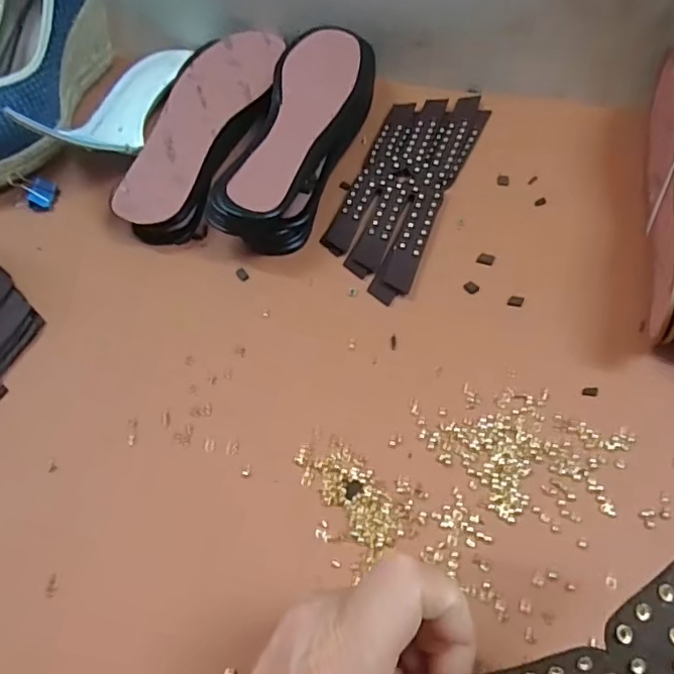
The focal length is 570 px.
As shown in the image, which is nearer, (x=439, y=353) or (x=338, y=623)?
(x=338, y=623)

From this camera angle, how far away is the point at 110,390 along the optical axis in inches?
13.91

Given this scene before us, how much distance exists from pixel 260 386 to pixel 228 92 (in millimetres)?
270

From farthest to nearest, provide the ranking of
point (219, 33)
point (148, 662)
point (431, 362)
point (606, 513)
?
point (219, 33) > point (431, 362) > point (606, 513) > point (148, 662)

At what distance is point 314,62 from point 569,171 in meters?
0.220

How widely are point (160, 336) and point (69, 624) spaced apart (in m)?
0.171

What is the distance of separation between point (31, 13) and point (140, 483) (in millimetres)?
414

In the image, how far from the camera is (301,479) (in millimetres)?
318

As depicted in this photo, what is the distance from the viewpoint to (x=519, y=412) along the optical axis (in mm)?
335

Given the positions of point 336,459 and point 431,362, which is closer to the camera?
point 336,459

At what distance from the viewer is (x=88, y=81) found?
0.515m

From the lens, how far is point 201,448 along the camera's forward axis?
0.330 meters

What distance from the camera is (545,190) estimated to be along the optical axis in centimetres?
43.6

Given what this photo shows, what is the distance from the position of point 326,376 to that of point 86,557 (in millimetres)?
165

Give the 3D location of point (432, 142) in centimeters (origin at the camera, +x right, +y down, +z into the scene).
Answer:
(7.7, -15.8, 45.9)

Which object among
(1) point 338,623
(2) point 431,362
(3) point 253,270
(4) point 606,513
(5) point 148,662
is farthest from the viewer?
(3) point 253,270

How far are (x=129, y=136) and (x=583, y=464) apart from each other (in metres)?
0.433

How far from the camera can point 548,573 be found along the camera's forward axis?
28.5 cm

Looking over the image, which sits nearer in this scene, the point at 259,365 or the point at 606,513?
the point at 606,513

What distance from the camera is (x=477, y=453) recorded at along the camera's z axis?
32.2 centimetres

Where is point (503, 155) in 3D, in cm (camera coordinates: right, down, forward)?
(13.5, -14.7, 45.9)

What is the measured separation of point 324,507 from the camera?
12.15 inches

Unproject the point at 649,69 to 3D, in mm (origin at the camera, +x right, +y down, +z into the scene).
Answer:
(256, -220, 464)
